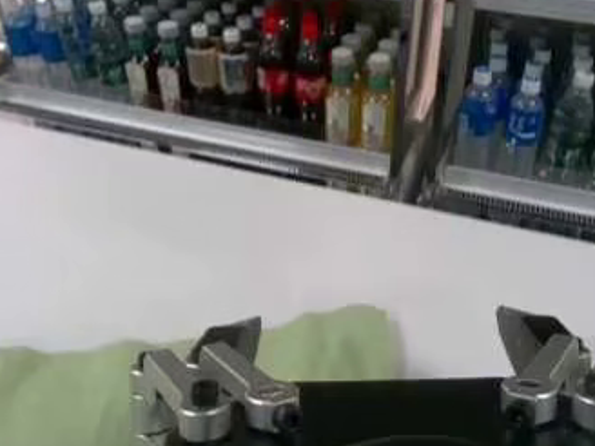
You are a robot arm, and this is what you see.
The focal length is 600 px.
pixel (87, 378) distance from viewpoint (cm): 25.6
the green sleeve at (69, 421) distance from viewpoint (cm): 24.0
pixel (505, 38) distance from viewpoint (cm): 110.6
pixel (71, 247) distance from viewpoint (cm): 31.9
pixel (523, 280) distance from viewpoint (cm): 28.6
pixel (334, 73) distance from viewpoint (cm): 108.7
